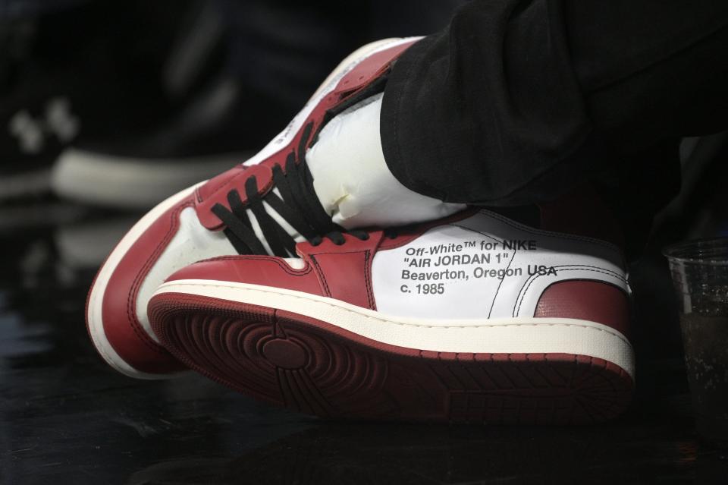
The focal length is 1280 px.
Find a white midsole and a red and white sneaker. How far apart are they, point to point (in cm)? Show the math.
White midsole: at (432, 329), depth ≈ 79.6 cm
Red and white sneaker: at (417, 323), depth ≈ 80.0 cm
Gap in the image plane ≈ 1.0 cm
Depth gap = 80.0 − 79.6 = 0.4 cm
Total distance = √(gap in the image plane² + depth gap²) = √(1.0² + 0.4²) = 1.1 cm
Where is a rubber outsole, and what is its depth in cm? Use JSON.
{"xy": [380, 369], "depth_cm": 79.0}
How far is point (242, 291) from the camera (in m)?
0.802
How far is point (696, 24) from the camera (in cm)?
69.2
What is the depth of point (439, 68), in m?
0.783
